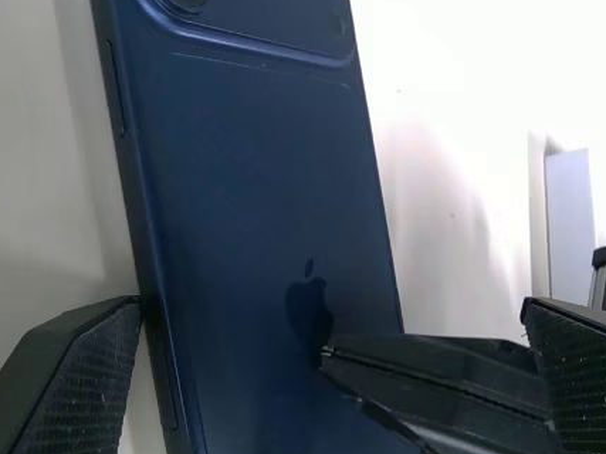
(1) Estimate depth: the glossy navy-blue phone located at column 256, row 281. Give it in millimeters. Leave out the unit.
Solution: 106
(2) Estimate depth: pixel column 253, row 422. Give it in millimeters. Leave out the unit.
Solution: 100
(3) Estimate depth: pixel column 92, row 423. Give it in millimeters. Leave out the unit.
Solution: 75
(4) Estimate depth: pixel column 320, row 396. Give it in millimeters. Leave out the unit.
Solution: 114
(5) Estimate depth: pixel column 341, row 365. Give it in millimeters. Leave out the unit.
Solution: 114
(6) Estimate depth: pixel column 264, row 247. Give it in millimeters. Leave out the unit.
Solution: 110
